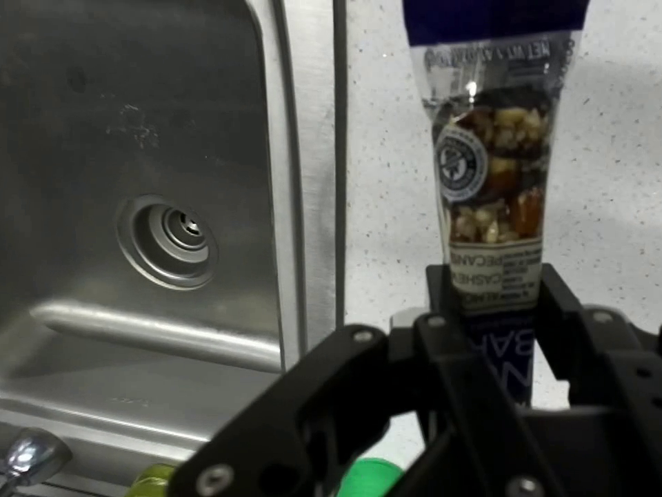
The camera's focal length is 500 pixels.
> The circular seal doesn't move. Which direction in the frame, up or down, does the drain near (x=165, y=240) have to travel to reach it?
up
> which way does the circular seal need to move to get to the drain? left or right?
left
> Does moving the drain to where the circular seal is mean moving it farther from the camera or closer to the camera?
closer
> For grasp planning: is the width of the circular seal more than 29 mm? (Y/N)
N
